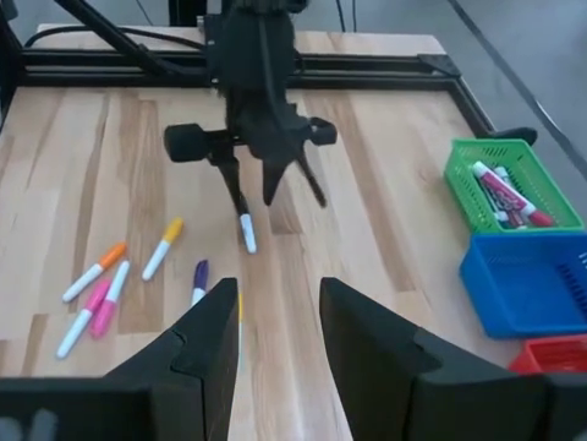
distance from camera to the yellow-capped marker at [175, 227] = 48 cm.
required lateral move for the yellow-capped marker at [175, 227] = Left.
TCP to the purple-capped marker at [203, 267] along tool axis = 31 cm.
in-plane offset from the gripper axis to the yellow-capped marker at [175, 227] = Left by 9 cm and down by 12 cm.
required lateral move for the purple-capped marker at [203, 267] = Left.
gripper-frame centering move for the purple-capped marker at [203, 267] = Left by 5 cm and down by 15 cm.
